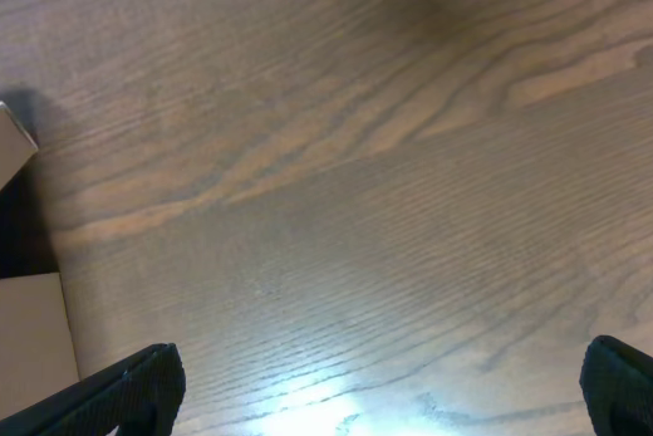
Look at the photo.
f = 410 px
Projected onto the approach axis, the distance from the fingertips to the box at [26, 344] comes to 143 mm.
Aligning the TCP with the box requires a shift to the left.
